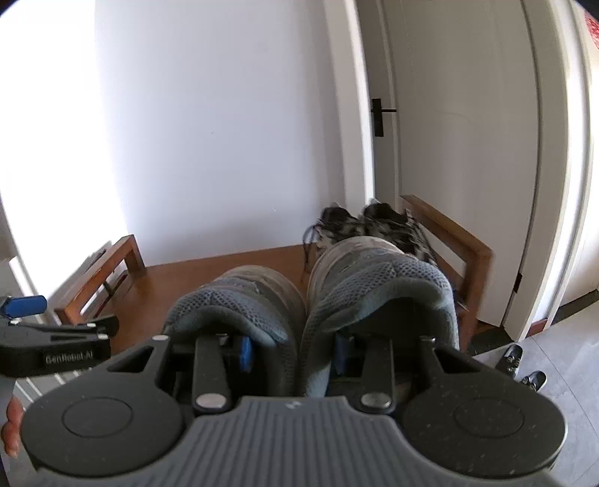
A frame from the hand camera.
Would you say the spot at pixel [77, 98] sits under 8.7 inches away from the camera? No.
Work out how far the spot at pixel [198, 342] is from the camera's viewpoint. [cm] Approx. 8.3 centimetres.
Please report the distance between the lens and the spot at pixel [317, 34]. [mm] Approx. 507 millimetres.
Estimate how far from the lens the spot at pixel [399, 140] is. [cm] Approx. 113.4 centimetres.
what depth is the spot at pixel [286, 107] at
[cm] Approx. 58.5 centimetres.
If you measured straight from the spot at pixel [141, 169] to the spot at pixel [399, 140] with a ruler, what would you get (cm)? Approx. 104.8 centimetres.
